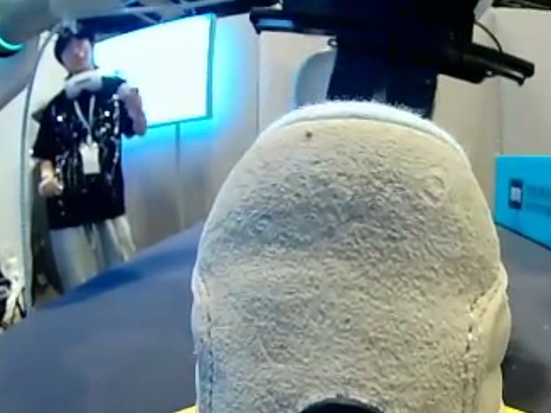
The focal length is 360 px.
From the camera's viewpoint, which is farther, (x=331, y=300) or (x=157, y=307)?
(x=157, y=307)

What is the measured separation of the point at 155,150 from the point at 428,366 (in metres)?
2.161

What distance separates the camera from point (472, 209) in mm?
70

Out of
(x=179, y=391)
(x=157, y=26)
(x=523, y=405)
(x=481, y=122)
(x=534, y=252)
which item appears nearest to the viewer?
(x=523, y=405)

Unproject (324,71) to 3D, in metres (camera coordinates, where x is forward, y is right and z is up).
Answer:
(0.158, 0.020, 0.064)

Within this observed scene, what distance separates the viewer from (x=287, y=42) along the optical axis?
74.13 inches

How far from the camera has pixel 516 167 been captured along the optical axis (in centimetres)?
52.4

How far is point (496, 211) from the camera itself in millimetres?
617

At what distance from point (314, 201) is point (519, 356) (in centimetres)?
19.1

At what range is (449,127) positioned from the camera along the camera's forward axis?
5.256 feet

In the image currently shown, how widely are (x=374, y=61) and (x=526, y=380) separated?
18.5 centimetres

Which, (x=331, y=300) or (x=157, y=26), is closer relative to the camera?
(x=331, y=300)

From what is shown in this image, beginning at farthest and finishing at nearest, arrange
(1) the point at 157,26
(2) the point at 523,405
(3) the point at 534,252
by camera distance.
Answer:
(1) the point at 157,26 > (3) the point at 534,252 > (2) the point at 523,405

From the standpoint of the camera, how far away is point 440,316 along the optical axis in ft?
0.203

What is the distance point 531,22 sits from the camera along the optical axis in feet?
4.781

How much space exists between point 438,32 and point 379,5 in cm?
2.8

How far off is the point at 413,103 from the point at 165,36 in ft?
7.190

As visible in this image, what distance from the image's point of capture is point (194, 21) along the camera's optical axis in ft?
6.260

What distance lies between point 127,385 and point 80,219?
1386 millimetres

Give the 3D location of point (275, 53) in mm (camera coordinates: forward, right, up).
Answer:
(1933, -37, 891)

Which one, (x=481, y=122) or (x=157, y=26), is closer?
(x=481, y=122)

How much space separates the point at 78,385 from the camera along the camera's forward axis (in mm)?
185

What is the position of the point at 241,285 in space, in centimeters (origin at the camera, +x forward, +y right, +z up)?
(7.4, -0.7, -1.7)
